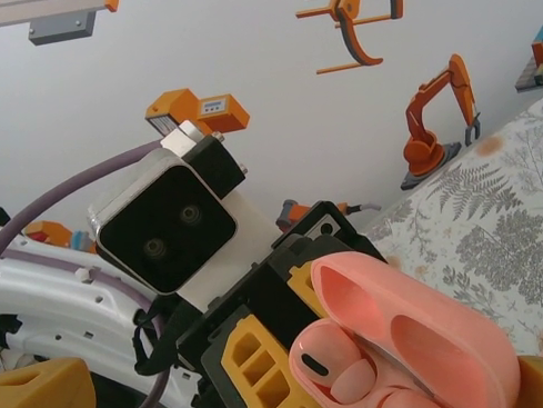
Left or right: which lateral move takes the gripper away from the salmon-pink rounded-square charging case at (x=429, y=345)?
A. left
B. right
A.

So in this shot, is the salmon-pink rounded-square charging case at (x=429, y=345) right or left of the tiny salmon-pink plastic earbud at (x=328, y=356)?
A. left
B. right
B.

